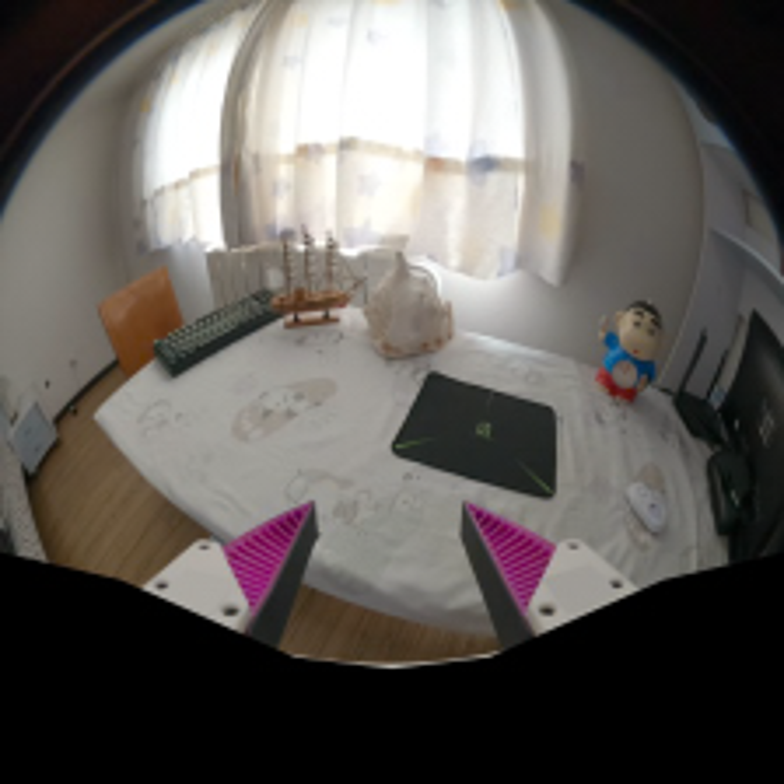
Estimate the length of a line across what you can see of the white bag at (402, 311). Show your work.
True size ≈ 18.6 cm
Edge pixels: (378, 287), (440, 349)
Apparent size = sqrt((440 - 378)^2 + (349 - 287)^2) = 88 px
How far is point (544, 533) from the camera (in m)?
0.333
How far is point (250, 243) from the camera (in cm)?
86.8
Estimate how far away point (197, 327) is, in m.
0.600
